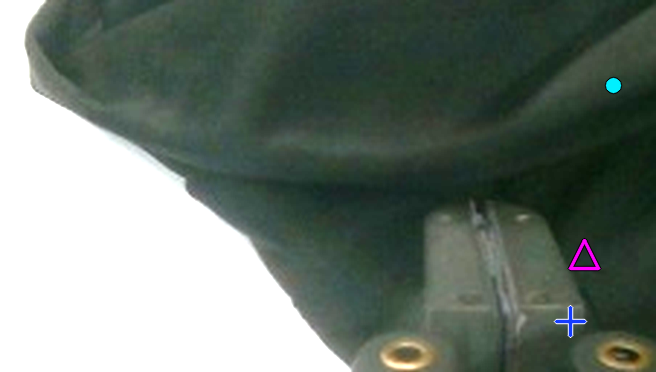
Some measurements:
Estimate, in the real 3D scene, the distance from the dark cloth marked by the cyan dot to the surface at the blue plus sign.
5.3 cm or so.

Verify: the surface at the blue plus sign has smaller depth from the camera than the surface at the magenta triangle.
Yes

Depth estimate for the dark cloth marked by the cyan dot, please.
It's 10.6 cm away.

